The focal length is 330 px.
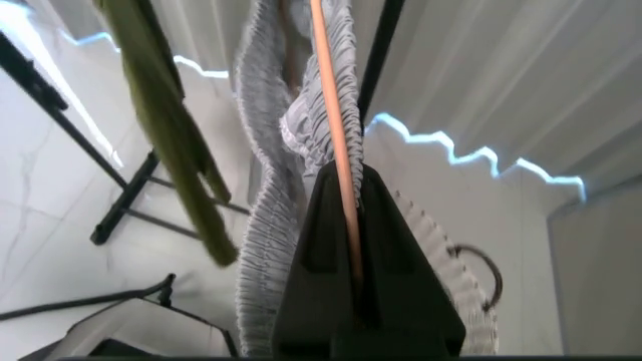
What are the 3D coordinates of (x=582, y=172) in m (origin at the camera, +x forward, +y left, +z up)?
(1.340, -1.104, 0.035)

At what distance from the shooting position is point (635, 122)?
106.2 centimetres

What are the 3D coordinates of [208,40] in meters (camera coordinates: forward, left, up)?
(1.323, 0.461, 0.581)

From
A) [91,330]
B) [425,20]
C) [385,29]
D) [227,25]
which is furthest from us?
[227,25]

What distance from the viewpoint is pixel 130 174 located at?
4.027ft

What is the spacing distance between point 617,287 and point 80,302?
1.69 meters

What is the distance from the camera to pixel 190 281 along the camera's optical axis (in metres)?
1.06

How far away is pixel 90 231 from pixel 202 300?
18.54 inches

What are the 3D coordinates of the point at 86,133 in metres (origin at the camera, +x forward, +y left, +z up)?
(1.285, 0.941, 0.191)

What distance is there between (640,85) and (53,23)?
231.6 cm

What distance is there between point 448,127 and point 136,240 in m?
1.26

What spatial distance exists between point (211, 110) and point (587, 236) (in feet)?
5.13

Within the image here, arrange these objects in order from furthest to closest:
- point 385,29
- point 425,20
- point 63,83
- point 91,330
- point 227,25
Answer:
point 63,83
point 227,25
point 425,20
point 91,330
point 385,29

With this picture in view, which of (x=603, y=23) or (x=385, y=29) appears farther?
(x=603, y=23)

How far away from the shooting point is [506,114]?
1.17 meters

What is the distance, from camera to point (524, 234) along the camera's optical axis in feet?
4.23

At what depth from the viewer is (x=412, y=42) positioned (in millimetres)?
1045

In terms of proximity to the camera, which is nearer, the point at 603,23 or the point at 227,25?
the point at 603,23

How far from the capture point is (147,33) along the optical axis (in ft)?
1.63

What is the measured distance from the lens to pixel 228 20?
1.16 m

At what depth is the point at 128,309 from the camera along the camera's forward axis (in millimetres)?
770

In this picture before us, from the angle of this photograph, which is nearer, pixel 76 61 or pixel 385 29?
pixel 385 29

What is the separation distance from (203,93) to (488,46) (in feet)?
3.73
